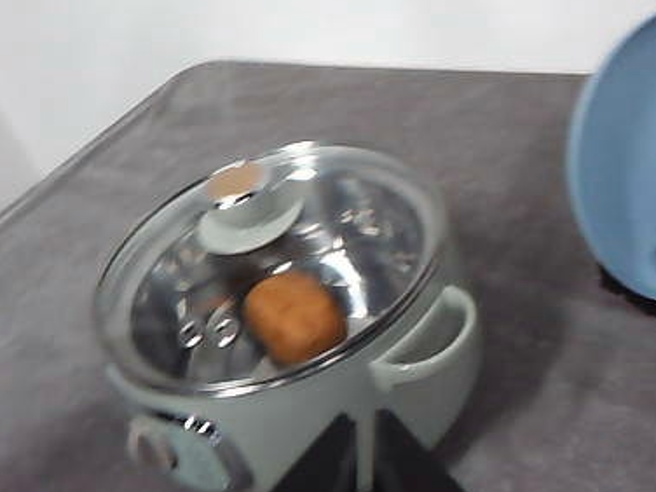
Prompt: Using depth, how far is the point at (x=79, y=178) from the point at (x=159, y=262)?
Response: 49.2 cm

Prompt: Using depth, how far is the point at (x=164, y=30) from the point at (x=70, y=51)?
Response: 25.2 cm

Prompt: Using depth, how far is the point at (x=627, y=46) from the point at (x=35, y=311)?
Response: 59.7 cm

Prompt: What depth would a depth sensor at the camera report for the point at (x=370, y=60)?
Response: 99.6 cm

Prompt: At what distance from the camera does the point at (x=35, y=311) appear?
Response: 79.6 cm

